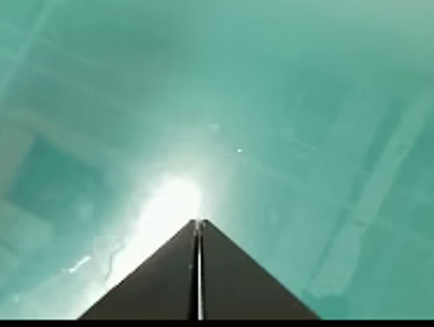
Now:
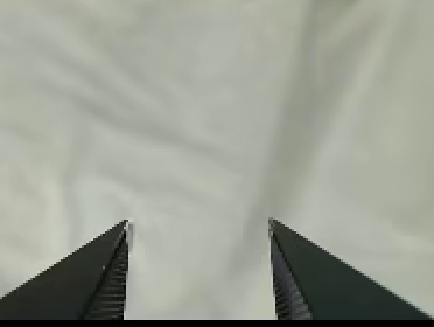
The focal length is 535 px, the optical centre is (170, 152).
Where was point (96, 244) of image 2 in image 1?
on the gripper
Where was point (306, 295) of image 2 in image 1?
on the gripper
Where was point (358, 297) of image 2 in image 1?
on the gripper
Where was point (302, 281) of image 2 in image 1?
on the gripper
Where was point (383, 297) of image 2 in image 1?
on the gripper
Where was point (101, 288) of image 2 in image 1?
on the gripper
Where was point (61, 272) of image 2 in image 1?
on the gripper
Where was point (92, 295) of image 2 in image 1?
on the gripper
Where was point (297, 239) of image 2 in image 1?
on the gripper
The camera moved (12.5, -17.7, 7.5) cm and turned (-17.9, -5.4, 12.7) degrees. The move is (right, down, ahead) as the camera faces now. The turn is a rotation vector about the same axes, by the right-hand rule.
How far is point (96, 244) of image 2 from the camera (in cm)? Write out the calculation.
Match in image 1: it moves with the camera, so can't triangulate
Depth by eye ≈ 14.5 cm
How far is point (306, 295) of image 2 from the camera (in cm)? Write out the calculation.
Match in image 1: it moves with the camera, so can't triangulate
Depth by eye ≈ 13.8 cm
